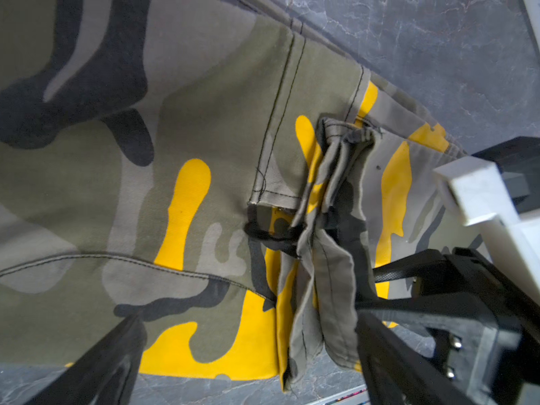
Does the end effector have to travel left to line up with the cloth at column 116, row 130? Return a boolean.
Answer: True
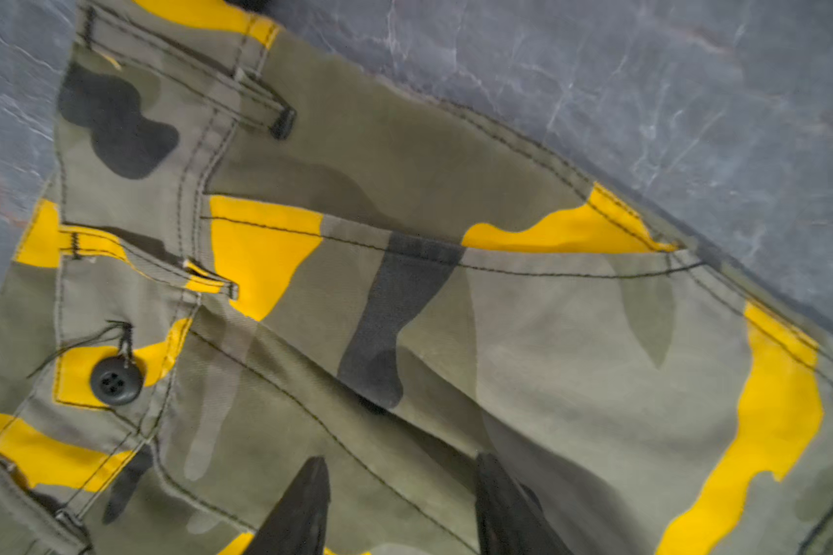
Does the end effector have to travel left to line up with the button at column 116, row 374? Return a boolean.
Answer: True
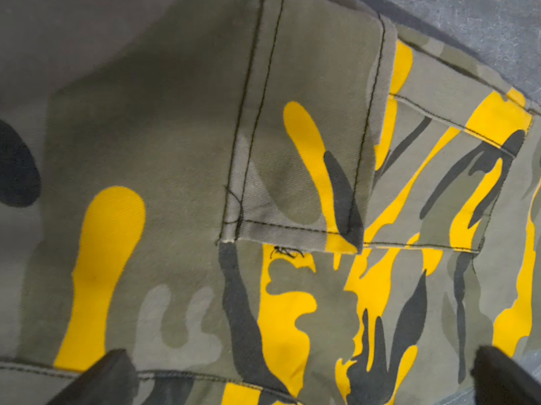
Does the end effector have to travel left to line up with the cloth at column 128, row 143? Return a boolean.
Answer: True
